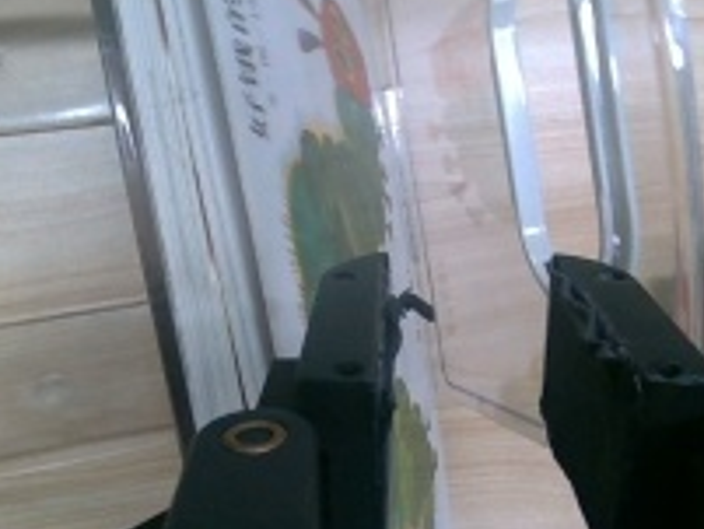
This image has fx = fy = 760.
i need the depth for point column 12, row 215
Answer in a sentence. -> It's about 9 in away.
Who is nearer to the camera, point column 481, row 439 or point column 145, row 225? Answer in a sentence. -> The closer one is point column 145, row 225.
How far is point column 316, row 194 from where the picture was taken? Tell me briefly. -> Estimated at 6 in.
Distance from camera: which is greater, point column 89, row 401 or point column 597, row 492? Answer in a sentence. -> Point column 89, row 401 lies farther out.
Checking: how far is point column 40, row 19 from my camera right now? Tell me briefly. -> 9 in or so.
